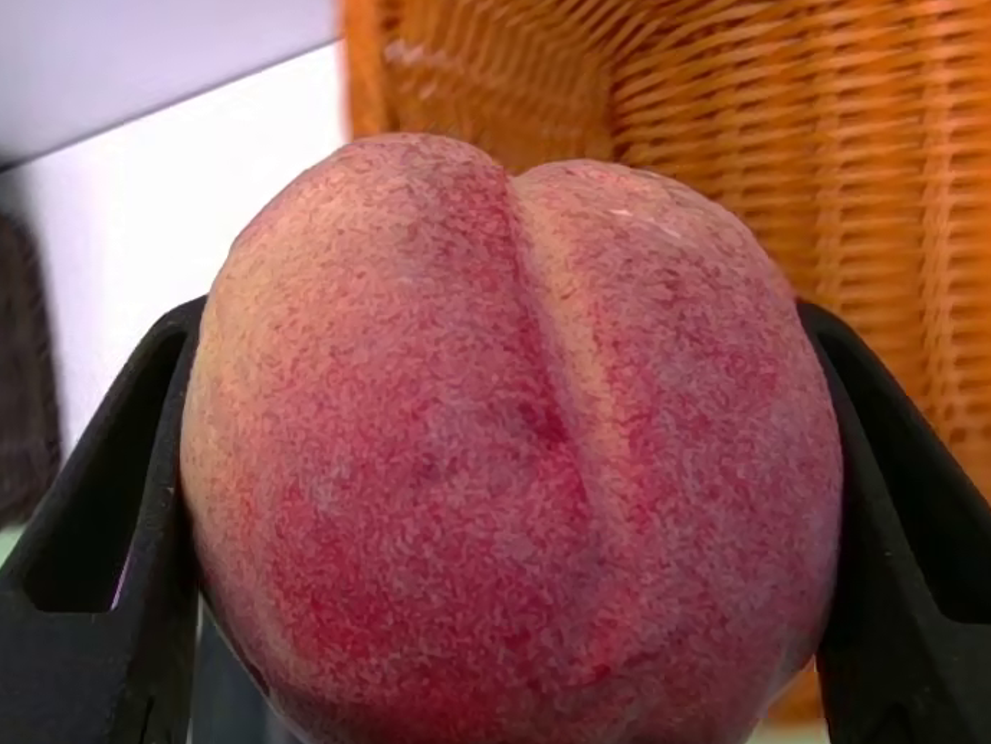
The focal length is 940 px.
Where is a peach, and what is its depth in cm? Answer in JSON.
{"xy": [511, 445], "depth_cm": 7.4}
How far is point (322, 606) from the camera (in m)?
0.076
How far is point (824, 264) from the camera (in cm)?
24.1
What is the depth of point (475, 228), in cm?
8.4
